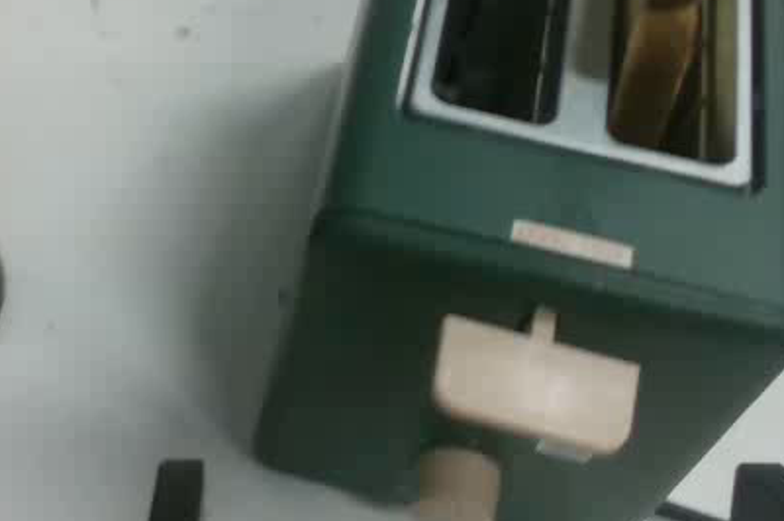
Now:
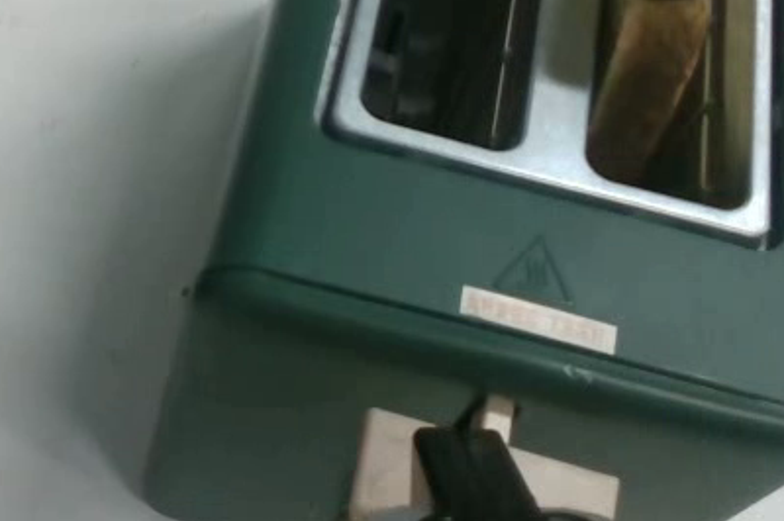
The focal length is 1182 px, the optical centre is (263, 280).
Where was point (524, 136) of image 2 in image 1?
[558, 113]
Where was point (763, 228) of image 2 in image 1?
[747, 179]
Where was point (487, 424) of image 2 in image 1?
[535, 327]
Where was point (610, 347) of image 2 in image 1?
[627, 263]
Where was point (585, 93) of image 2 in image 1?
[605, 85]
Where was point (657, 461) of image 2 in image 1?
[672, 360]
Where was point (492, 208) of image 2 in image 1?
[535, 166]
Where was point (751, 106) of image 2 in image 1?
[736, 93]
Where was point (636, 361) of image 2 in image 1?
[647, 273]
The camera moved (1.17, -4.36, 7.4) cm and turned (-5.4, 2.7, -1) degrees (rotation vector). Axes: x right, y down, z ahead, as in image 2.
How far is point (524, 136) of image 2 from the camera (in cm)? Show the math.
In image 1: (558, 113)
Lens distortion: small
Without the rotation = (558, 113) rotated by (5.4, -2.7, 1) degrees = (508, 5)
Disparity in y = 5 - 136 = -131 px
Pixels from centre = 5 - 280 = -275 px
Depth = (focal length * move down - pixels from centre * move ahead) / disparity = (1182 * (-4.36) - (-275) * 7.4) / (-131) = (-5153.52 - (-2035)) / (-131) = -3118.52 / (-131) = 23.8 cm
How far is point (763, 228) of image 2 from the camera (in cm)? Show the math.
In image 1: (747, 179)
Lens distortion: small
Without the rotation = (747, 179) rotated by (5.4, -2.7, 1) degrees = (691, 76)
Disparity in y = 76 - 228 = -152 px
Pixels from centre = 76 - 280 = -204 px
Depth = (focal length * move down - pixels from centre * move ahead) / disparity = (1182 * (-4.36) - (-204) * 7.4) / (-152) = (-5153.52 - (-1509.6)) / (-152) = -3643.92 / (-152) = 24.0 cm
